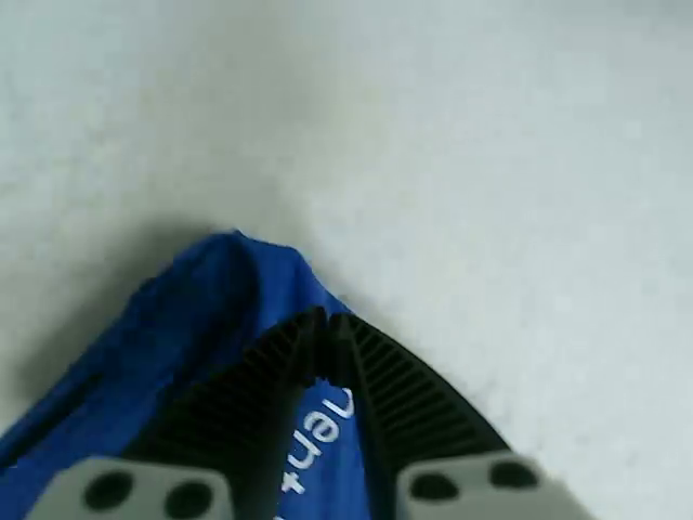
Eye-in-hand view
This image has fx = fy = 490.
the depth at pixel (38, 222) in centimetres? Somewhere near 20 cm.
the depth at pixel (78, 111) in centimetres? Somewhere near 20 cm.
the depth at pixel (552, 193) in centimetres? Somewhere near 23 cm.
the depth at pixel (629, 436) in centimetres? Somewhere near 23 cm.
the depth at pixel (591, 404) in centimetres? Somewhere near 23 cm.
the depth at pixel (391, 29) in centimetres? Somewhere near 22 cm.
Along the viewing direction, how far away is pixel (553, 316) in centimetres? I'd estimate 22 cm.
